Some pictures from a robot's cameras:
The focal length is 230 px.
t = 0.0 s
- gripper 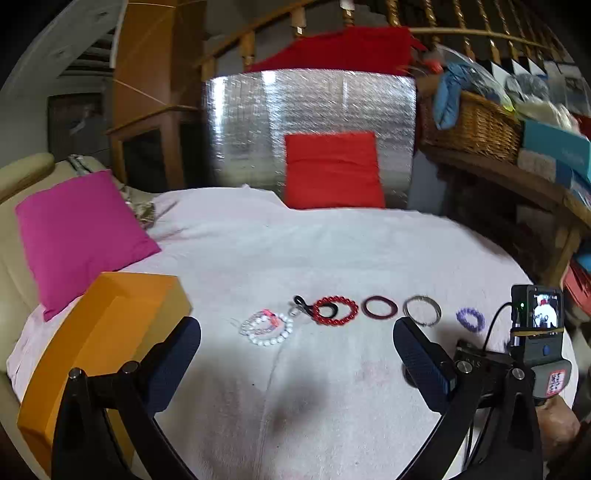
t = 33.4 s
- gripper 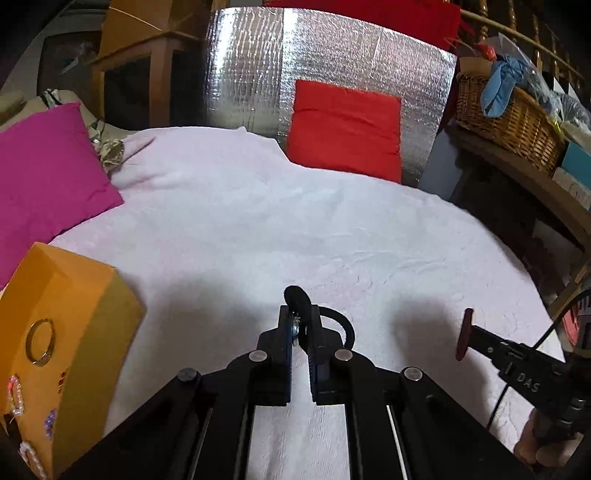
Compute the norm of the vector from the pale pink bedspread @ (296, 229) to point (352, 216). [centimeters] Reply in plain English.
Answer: The real-world distance between the pale pink bedspread @ (296, 229) and point (352, 216) is approximately 11.6 cm.
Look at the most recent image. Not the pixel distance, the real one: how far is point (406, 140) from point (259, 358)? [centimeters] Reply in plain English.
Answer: A straight line from point (406, 140) to point (259, 358) would be 100.8 cm long.
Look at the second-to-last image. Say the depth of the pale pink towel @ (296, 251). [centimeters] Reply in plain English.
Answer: The camera is separated from the pale pink towel @ (296, 251) by 49.6 cm.
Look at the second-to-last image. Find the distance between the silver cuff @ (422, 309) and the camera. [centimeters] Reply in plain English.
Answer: From the lens, the silver cuff @ (422, 309) is about 31.7 cm away.
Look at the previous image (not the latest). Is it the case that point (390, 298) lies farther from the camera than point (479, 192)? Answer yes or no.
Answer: No
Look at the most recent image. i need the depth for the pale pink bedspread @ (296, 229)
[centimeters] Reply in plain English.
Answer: Along the camera's viewing axis, the pale pink bedspread @ (296, 229) is 33.4 cm out.
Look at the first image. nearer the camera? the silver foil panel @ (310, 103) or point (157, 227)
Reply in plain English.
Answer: Of the silver foil panel @ (310, 103) and point (157, 227), the shallower in depth is point (157, 227).
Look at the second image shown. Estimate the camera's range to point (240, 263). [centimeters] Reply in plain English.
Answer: Point (240, 263) has a depth from the camera of 26.5 cm.
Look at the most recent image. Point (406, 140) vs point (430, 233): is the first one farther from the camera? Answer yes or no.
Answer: Yes
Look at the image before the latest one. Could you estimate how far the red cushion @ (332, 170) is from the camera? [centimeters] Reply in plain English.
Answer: The red cushion @ (332, 170) has a depth from the camera of 86.6 cm.
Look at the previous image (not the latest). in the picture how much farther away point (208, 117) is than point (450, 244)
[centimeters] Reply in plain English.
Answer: The depth of point (208, 117) exceeds that of point (450, 244) by 40.5 cm.
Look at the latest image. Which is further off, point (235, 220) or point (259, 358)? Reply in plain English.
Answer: Between point (235, 220) and point (259, 358), the more distant from the lens is point (235, 220).
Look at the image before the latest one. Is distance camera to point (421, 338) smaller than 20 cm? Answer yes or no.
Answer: Yes
